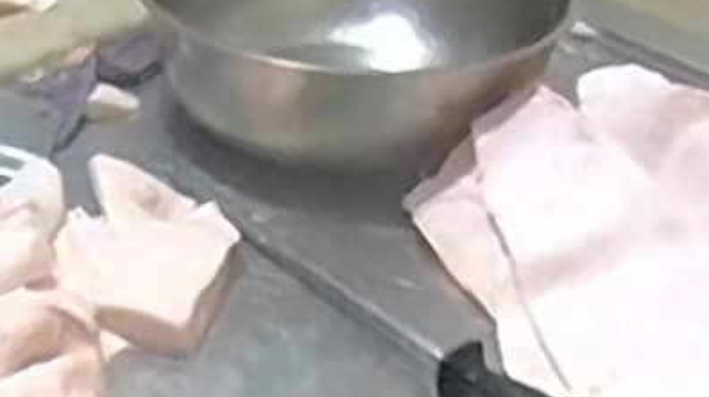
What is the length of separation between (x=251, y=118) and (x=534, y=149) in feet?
0.660

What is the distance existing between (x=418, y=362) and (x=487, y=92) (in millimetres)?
227

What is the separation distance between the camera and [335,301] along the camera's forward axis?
34.69 inches

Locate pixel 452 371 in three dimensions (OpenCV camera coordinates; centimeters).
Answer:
(5.5, 9.8, 79.4)

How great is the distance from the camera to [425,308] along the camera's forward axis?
0.916 meters

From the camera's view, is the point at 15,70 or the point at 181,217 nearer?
the point at 181,217

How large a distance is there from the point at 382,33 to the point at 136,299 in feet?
1.375

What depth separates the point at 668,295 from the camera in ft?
2.805

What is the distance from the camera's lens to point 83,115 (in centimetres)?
104.5

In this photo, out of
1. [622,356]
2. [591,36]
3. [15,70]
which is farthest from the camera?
[591,36]

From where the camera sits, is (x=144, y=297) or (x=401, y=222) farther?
(x=401, y=222)

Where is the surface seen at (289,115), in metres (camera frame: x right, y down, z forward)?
(-0.046, -0.059, 0.974)

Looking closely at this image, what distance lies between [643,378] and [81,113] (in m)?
0.475

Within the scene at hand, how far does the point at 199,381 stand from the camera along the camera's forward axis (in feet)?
2.638

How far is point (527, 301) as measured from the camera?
34.38 inches

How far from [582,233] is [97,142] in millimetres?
365

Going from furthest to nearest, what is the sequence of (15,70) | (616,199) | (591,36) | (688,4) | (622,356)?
(688,4) > (591,36) > (15,70) > (616,199) > (622,356)

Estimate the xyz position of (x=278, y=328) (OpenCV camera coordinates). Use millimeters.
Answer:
(-48, 81, 863)

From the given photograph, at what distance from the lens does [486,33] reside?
1143 millimetres

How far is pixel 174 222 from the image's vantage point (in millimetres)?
913

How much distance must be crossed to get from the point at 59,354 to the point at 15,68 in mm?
383

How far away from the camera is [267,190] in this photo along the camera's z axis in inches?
39.41

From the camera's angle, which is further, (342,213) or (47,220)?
(342,213)
